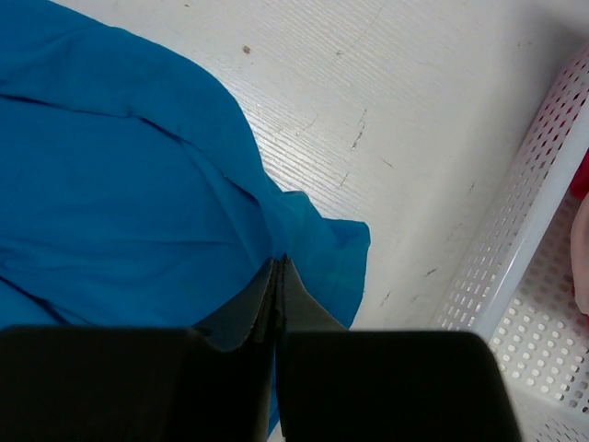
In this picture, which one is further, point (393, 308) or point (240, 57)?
point (393, 308)

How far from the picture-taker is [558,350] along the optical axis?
31.4 centimetres

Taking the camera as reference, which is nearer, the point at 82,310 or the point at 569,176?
the point at 569,176

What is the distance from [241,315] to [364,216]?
223 mm

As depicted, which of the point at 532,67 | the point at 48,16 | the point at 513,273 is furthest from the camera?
the point at 532,67

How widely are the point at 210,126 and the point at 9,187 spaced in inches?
5.97

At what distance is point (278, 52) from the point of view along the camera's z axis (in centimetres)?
28.3

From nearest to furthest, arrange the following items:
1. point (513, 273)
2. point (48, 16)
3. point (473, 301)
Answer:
point (513, 273) → point (473, 301) → point (48, 16)

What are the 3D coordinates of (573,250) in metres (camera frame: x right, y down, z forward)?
(0.180, 0.016, 0.229)

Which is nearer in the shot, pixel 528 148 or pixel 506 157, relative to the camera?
pixel 528 148

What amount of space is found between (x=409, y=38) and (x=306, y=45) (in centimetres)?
8.5

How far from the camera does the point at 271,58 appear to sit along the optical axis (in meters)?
0.283

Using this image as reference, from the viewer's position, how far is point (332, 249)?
272 millimetres

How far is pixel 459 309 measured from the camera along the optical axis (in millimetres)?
252

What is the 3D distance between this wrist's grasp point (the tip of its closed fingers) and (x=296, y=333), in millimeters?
116

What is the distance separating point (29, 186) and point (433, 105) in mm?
318

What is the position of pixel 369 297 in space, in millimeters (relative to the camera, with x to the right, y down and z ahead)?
(62, 59, 300)

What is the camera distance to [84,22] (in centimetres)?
25.7

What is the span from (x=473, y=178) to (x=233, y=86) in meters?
0.211

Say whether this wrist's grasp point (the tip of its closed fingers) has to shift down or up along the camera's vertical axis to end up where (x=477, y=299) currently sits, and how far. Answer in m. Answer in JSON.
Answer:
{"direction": "down", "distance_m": 0.030}

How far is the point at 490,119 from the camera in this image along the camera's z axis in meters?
0.300

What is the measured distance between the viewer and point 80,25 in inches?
10.08

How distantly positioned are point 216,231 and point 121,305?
0.291 feet

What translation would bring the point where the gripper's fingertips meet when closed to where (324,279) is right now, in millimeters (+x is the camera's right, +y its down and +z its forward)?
(29, 23, 124)

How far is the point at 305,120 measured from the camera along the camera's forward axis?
11.33 inches

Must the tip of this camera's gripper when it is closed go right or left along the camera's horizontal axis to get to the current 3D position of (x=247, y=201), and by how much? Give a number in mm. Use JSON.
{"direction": "left", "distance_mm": 29}

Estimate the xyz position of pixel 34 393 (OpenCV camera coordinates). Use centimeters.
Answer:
(-2.2, 1.4, 3.0)
